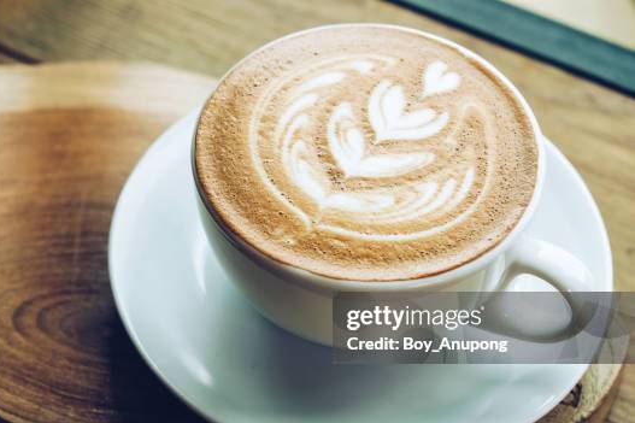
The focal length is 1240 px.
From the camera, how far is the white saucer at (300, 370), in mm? 390 mm.
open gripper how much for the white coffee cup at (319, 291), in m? 0.102 m.
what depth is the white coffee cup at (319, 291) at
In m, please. 0.362 m.
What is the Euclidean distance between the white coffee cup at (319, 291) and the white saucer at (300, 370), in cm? 3.9 cm.
